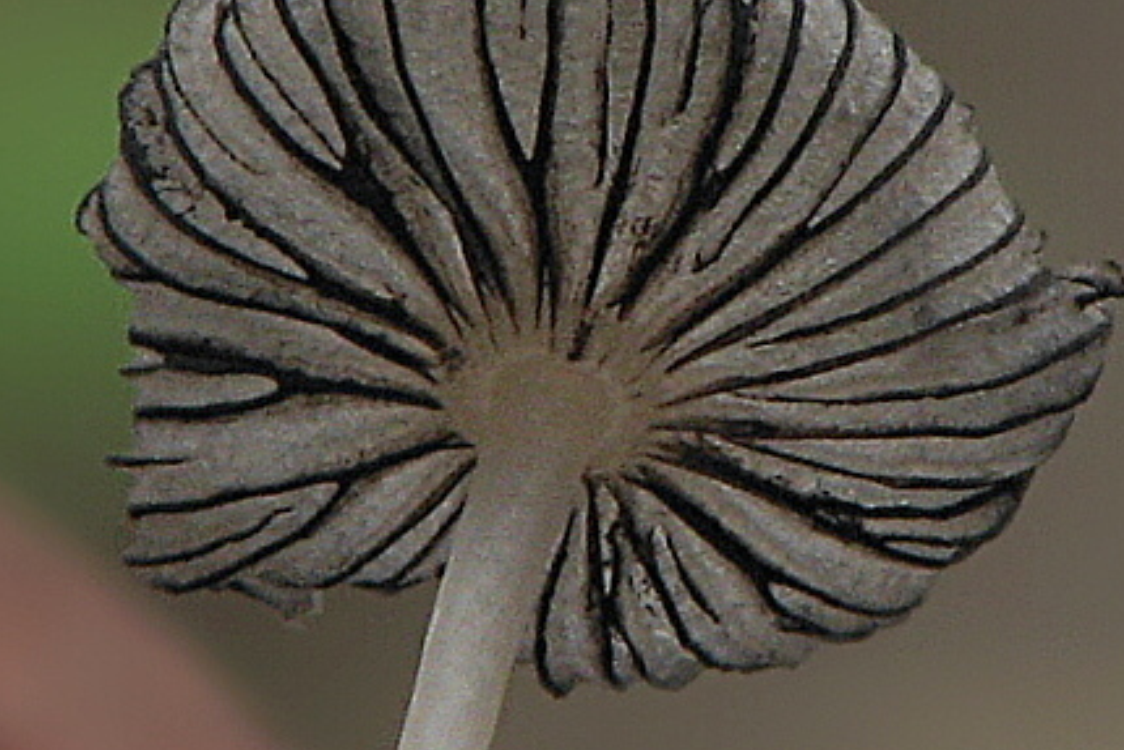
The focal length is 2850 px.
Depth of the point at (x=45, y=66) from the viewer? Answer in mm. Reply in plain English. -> 54 mm, roughly.
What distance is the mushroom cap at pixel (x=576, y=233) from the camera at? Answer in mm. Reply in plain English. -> That's 41 mm.
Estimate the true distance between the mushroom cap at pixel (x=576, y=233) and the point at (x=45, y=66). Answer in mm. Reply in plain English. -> roughly 17 mm
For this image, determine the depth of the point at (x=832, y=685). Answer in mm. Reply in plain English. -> 55 mm or so.
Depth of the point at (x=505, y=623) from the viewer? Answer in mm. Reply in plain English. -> I'd say 45 mm.
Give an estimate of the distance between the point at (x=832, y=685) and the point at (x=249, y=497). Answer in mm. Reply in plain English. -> They're about 14 mm apart.
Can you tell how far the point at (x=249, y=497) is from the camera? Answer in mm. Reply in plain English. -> 46 mm.
